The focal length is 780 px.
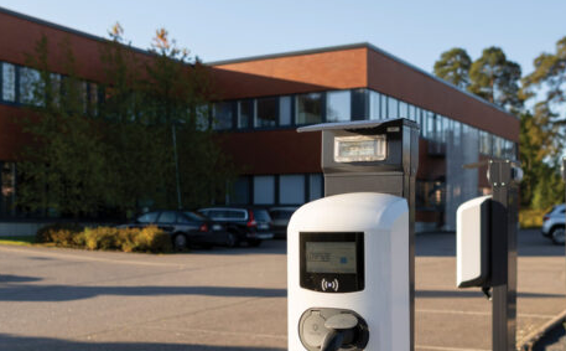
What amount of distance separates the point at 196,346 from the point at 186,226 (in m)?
18.8

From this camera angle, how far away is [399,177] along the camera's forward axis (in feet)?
8.53

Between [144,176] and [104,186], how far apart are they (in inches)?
89.6

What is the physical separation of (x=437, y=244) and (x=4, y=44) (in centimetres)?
1939

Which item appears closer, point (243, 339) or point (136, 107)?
point (243, 339)

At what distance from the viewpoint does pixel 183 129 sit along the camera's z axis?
120 feet

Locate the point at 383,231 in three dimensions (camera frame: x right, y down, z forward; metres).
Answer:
(0.30, 0.17, 2.37)

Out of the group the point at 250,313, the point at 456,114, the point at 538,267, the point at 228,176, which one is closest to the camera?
the point at 250,313

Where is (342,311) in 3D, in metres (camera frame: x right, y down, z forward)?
(0.18, 0.41, 2.38)

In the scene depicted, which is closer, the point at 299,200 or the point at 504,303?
the point at 504,303

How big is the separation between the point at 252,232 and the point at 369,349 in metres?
27.5

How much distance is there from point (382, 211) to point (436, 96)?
46.7m

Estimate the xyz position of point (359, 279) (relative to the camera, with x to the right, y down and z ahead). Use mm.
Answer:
(230, 315, 2374)

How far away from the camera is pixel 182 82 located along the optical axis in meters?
37.3

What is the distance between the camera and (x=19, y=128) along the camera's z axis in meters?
31.8

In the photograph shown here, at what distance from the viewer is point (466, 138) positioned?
175ft

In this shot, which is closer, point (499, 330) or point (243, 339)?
point (499, 330)

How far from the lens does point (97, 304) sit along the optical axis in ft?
40.1

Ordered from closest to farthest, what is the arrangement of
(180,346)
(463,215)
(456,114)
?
1. (463,215)
2. (180,346)
3. (456,114)

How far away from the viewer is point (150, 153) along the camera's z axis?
3346 centimetres

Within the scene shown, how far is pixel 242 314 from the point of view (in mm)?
11329

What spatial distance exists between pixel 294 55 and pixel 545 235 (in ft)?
50.0

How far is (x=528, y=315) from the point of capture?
1120 cm
